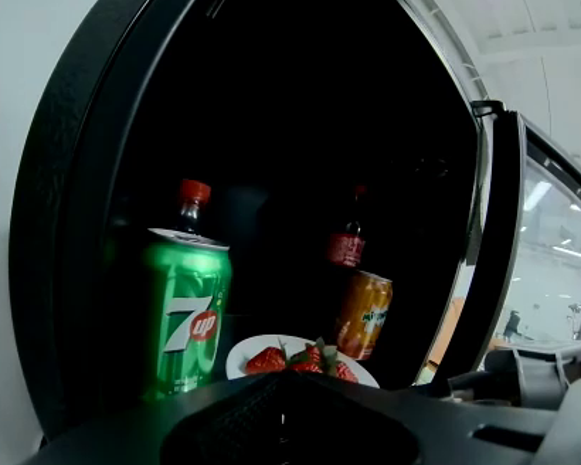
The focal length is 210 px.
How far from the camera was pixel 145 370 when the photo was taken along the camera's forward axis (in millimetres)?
92

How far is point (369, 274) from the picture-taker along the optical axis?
0.825 feet

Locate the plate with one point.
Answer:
(244,355)

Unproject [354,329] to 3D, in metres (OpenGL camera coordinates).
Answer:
(0.081, -0.118, -0.241)

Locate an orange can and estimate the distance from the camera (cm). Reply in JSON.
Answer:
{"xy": [362, 315], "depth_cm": 24.0}

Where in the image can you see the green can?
(187, 331)

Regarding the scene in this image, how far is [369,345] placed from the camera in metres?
0.241

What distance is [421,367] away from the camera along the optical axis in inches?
9.07

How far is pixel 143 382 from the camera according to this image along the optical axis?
3.61 inches

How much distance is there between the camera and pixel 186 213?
0.555 feet

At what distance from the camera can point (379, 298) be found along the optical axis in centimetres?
23.9

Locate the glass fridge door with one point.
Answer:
(550,270)

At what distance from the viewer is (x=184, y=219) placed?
169mm
